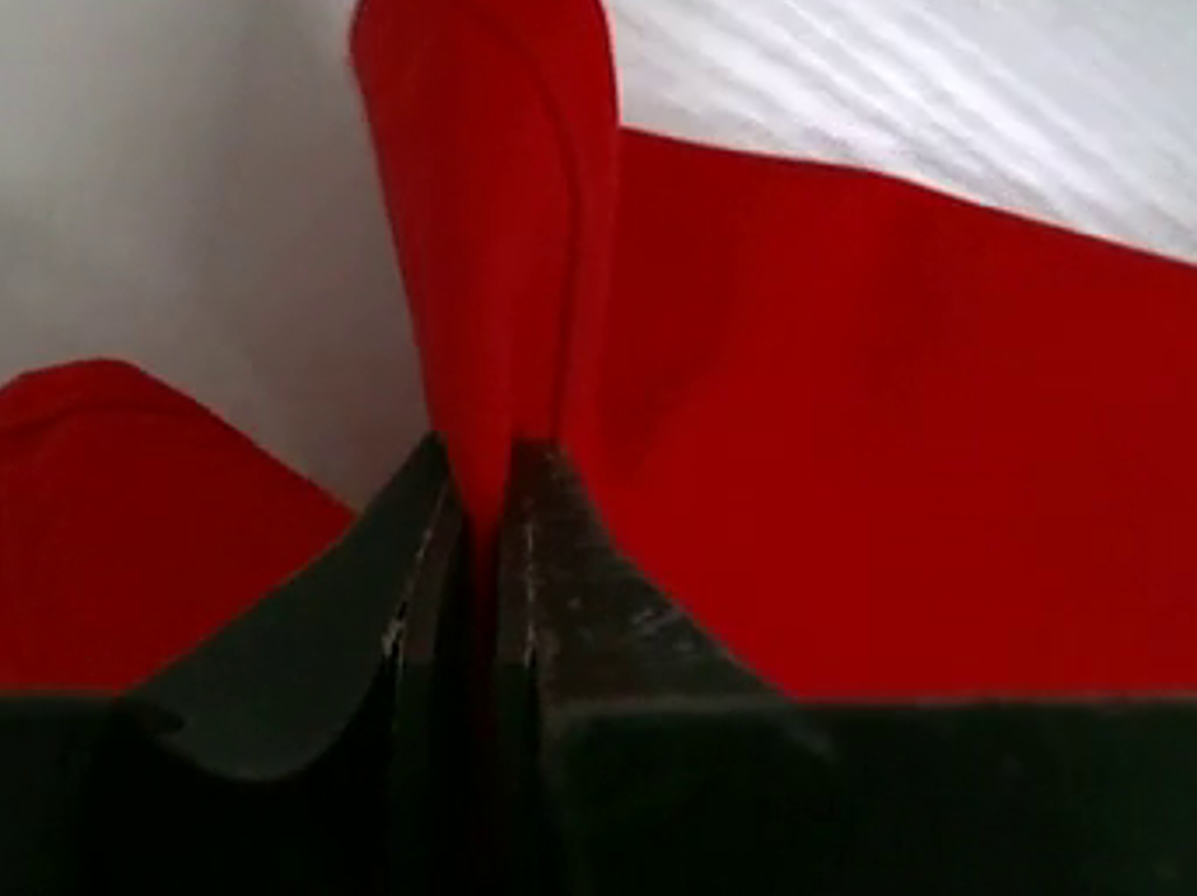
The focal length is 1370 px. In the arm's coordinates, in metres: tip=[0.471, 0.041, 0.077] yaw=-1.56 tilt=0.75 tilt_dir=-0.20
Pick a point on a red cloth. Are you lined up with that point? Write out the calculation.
Red cloth: pixel (932, 446)
Spot straight below the gripper: (427, 355)
Gap right in the picture ≈ 0.081 m
Gap up in the picture ≈ -0.018 m
Picture right, in the arm's axes = (cos(yaw), sin(yaw)) = (cos(-1.56), sin(-1.56)) = (0.011, -1.000)
Picture up, in the arm's axes = (-sin(yaw), cos(yaw)) = (1.000, 0.011)
Move = gap right × picture right + gap up × picture up = 0.081 × (0.011, -1.000) + (-0.018) × (1.000, 0.011) = (-0.017, -0.081) m
New position = tip + move = (0.471, 0.041) + (-0.017, -0.081) = (0.454, -0.040) m
Distance to move = √((-0.017)² + (-0.081)²) = 0.083 m
Lined up (within 0.02 m)? 0.083 ≥ 0.02, so no
